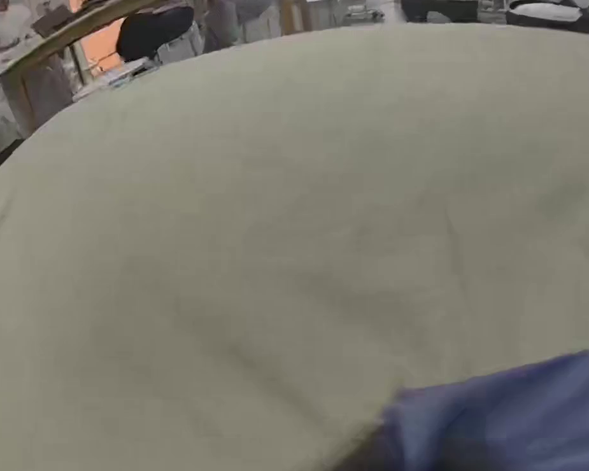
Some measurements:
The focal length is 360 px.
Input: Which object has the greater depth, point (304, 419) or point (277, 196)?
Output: Point (277, 196).
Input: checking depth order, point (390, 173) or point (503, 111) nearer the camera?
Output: Point (390, 173).
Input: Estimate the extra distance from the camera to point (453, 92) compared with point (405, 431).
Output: 189 mm.
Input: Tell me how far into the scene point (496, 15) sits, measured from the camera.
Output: 2720 mm.
